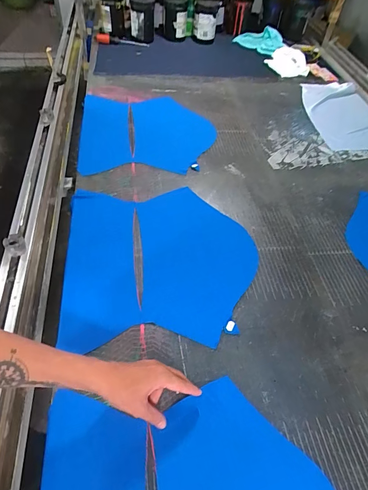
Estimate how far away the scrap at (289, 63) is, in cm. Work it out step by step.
Endpoints: (263, 62), (306, 62)
True size ≈ 16.7 cm
Apparent size = 306 − 263 = 43 px
Focal length ≈ 330 px
Distance = focal length × true size / apparent size = 330 × 16.7 / 43 = 128.2 cm
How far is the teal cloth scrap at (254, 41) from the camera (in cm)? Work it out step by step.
Endpoints: (232, 40), (283, 45)
True size ≈ 21.1 cm
Apparent size = √((283 − 232)² + (45 − 40)²) = 51 px
Distance = focal length × true size / apparent size = 330 × 21.1 / 51 = 136.5 cm
